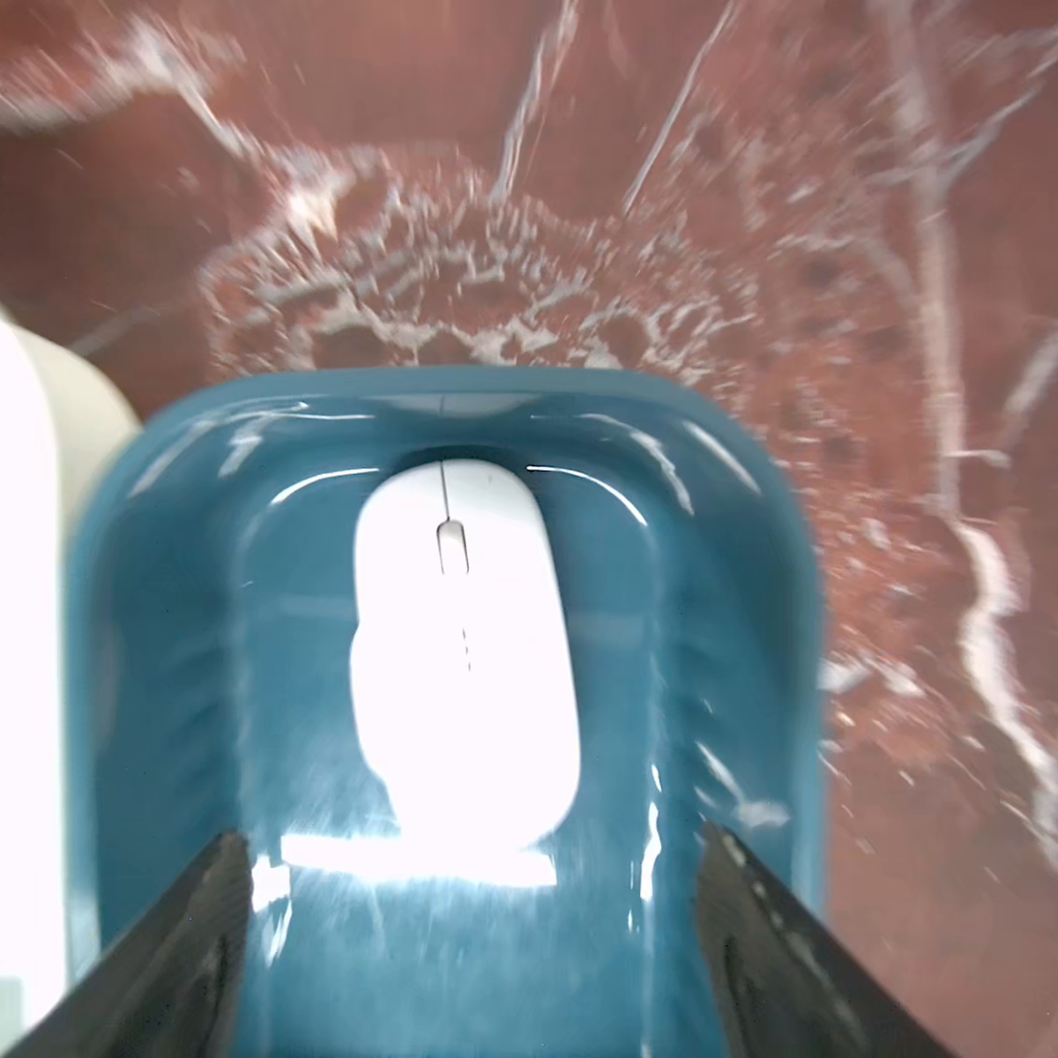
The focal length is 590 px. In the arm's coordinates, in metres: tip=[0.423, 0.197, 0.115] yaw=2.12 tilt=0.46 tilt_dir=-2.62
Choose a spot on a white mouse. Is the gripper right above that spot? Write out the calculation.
White mouse: at (458, 651)
Spot straight below the gripper: (472, 717)
Offset right in the image ≈ -0.005 m
Offset up in the image ≈ 0.017 m
Image right, in the arm's axes = (cos(yaw), sin(yaw)) = (cos(2.12), sin(2.12)) = (-0.522, 0.853)
Image up, in the arm's axes = (-sin(yaw), cos(yaw)) = (-0.853, -0.522)
Move = offset right × image right + offset up × image up = -0.005 × (-0.522, 0.853) + 0.017 × (-0.853, -0.522) = (-0.012, -0.013) m
Target = tip + move = (0.423, 0.197) + (-0.012, -0.013) = (0.411, 0.184) m
Distance to move = √((-0.012)² + (-0.013)²) = 0.018 m
Lined up (within 0.02 m)? 0.018 < 0.02, so yes
